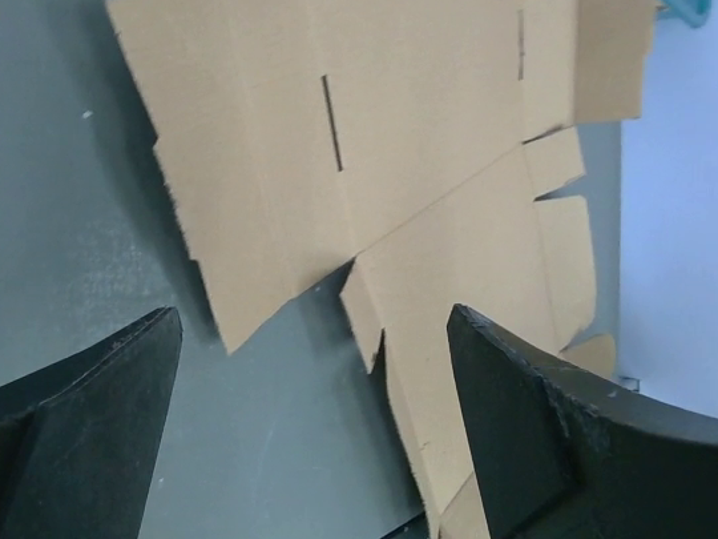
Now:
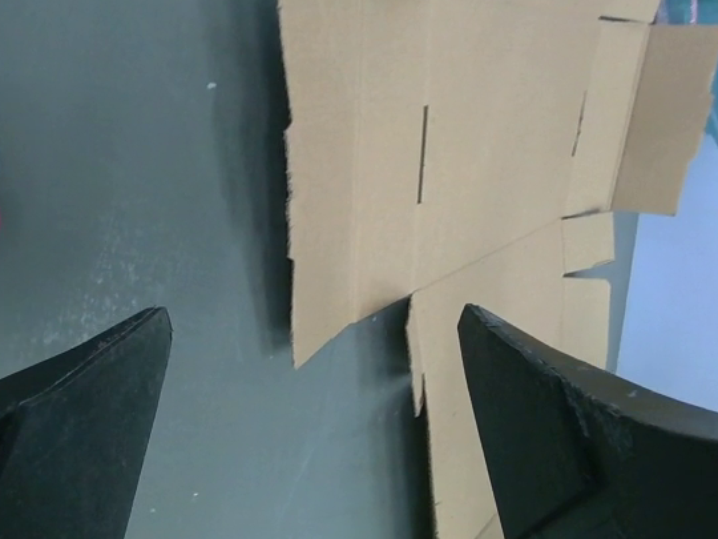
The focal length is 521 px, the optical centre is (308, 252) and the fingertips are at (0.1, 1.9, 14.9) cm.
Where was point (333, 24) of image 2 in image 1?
[186, 30]
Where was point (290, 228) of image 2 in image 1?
[184, 233]
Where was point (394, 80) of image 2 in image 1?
[277, 62]
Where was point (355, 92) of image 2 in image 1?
[234, 86]
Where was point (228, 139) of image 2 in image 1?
[117, 159]
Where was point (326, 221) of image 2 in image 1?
[229, 215]
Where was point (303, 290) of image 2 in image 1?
[219, 285]
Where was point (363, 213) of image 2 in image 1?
[276, 196]
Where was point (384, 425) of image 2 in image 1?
[351, 384]
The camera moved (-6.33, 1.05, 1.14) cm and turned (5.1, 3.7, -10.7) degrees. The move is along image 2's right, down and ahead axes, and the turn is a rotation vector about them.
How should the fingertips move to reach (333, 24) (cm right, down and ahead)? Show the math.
Same point in image 1: (186, 30)
Lens distortion: small
Without the rotation = (186, 30) rotated by (-5.1, -3.7, 10.7) degrees = (194, 59)
Shift in x = 194 − 333 = -139 px
Pixels from centre = 194 − 308 = -114 px
Depth = (focal length × move right − pixels from centre × move ahead) ÷ shift = (521 × (-6.33) − (-114) × 1.14) ÷ (-139) = (-3297.93 − (-129.96)) ÷ (-139) = -3167.97 ÷ (-139) = 22.8 cm
Right of the camera = (x − centre x) × depth ÷ focal length = (333 − 308) × 22.8 ÷ 521 = 1.1 cm
Down from the camera = (y − centre y) × depth ÷ focal length = (24 − 252) × 22.8 ÷ 521 = -10.0 cm
Offset = (right, down, depth) − fingertips = (1.1, -10.0, 22.8) − (0.1, 1.9, 14.9) = (1.0, -11.9, 7.9) cm
If I closed now, would that point be between the fingertips? no
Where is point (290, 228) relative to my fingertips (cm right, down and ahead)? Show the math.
Same point in image 1: (184, 233)
Lens distortion: small
Without the rotation = (184, 233) rotated by (-5.1, -3.7, 10.7) degrees = (150, 253)
Shift in x = 150 − 290 = -140 px
Pixels from centre = 150 − 308 = -158 px
Depth = (focal length × move right − pixels from centre × move ahead) ÷ shift = (521 × (-6.33) − (-158) × 1.14) ÷ (-140) = (-3297.93 − (-180.12)) ÷ (-140) = -3117.81 ÷ (-140) = 22.3 cm
Right of the camera = (x − centre x) × depth ÷ focal length = (290 − 308) × 22.3 ÷ 521 = -0.8 cm
Down from the camera = (y − centre y) × depth ÷ focal length = (228 − 252) × 22.3 ÷ 521 = -1.0 cm
Offset = (right, down, depth) − fingertips = (-0.8, -1.0, 22.3) − (0.1, 1.9, 14.9) = (-0.9, -2.9, 7.4) cm
If I closed now, would that point be between the fingertips? no
